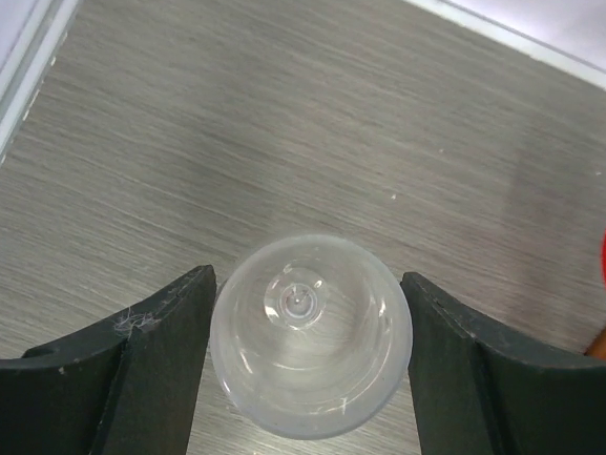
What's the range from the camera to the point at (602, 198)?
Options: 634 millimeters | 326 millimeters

326 millimeters

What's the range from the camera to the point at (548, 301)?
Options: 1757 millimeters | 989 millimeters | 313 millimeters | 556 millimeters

313 millimeters

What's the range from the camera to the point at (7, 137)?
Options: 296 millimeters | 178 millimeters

296 millimeters

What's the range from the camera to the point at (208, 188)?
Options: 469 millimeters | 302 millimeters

302 millimeters

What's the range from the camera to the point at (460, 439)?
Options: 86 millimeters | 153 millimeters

86 millimeters

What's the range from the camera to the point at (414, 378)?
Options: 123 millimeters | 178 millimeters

123 millimeters

